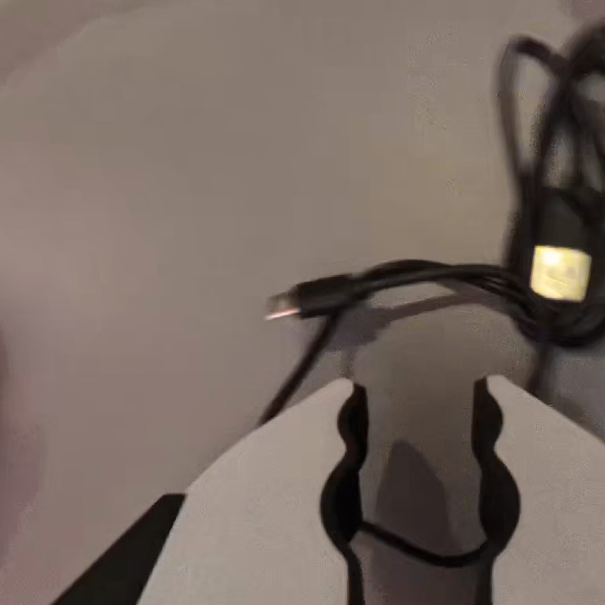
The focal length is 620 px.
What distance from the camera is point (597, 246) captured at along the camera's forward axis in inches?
6.11

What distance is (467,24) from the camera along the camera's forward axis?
0.18 metres

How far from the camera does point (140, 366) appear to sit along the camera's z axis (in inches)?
7.88

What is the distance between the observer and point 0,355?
220 mm

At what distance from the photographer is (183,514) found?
0.297 feet

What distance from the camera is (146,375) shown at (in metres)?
0.20

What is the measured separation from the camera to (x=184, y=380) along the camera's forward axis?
19.3 cm

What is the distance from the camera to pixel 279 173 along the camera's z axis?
0.20 m
